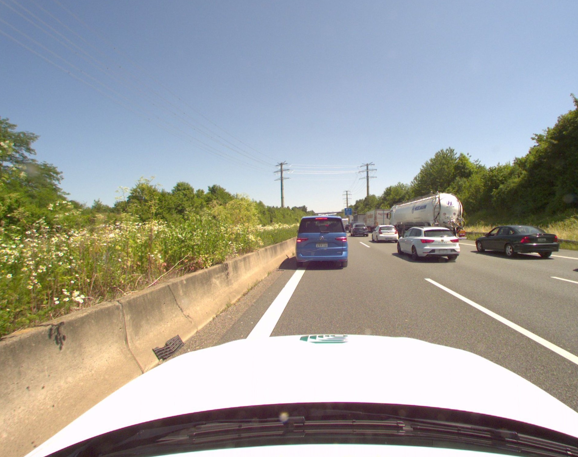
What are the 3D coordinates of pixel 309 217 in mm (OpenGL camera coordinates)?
(759, 382, -10209)

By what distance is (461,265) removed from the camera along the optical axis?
10.00 metres

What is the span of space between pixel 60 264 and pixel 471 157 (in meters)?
64.2

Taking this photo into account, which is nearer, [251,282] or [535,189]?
[251,282]

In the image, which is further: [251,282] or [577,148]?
[577,148]

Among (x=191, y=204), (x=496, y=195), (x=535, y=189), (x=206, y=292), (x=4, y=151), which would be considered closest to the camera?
(x=4, y=151)

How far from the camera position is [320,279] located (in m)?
8.25

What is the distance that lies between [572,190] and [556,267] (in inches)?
797

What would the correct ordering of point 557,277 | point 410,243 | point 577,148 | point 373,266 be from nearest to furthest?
point 557,277 < point 373,266 < point 410,243 < point 577,148

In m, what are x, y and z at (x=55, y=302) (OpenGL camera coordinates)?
(-2.17, -0.69, -3.04)

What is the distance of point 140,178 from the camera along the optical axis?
4.18 m

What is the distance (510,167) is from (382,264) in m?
33.6

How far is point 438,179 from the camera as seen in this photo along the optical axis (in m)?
52.0

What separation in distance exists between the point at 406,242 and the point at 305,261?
5.56 metres

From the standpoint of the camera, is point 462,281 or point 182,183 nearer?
point 462,281

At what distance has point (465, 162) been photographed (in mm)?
49535

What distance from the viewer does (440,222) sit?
20.0 meters

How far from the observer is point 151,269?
4.48 metres

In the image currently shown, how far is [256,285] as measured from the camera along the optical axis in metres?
7.68

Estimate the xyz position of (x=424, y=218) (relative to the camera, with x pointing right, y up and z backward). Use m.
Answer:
(10.76, 0.73, -22.30)

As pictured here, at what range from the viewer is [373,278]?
8231 mm

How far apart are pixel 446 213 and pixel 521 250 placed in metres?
8.72

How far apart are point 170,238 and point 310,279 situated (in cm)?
392
